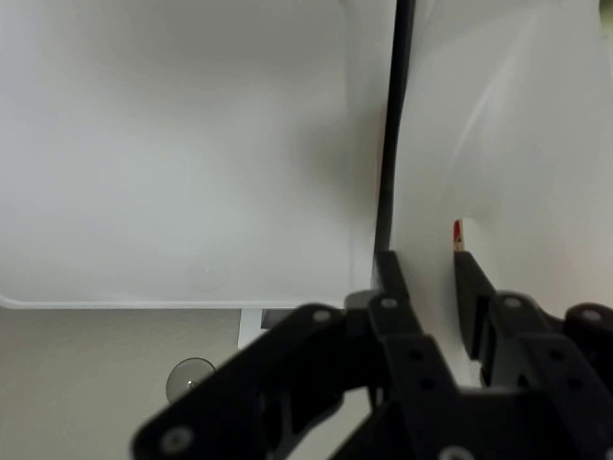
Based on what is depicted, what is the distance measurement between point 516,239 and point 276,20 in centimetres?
23.9

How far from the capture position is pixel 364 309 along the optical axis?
0.420ft

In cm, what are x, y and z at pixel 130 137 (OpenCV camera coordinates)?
(-16.6, -8.8, 45.7)

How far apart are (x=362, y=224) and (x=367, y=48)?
26.4 centimetres

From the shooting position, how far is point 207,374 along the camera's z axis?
900 mm

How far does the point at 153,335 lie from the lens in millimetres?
940

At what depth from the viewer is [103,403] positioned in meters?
0.886

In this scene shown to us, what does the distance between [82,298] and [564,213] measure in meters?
0.850

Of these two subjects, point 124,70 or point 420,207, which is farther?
point 124,70

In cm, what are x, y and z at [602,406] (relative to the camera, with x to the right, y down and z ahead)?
(5.1, 3.1, 7.8)

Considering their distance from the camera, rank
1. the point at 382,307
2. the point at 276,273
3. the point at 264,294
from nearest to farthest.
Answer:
the point at 382,307 → the point at 276,273 → the point at 264,294

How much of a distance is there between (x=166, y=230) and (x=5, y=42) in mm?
290

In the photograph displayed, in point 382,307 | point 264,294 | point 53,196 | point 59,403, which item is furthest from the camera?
point 59,403

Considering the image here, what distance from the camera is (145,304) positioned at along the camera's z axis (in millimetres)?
869

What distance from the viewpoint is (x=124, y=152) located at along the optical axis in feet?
1.565

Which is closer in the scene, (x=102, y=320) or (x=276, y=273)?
(x=276, y=273)

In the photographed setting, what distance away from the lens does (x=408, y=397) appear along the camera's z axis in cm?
8.4

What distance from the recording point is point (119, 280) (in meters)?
0.776

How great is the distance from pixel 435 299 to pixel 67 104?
39.1 cm

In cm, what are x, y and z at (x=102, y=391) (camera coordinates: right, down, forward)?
(-37.7, 30.0, 89.6)

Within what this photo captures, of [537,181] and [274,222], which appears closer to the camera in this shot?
[537,181]

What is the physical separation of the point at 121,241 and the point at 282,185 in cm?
27.0

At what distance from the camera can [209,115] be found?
1.392ft
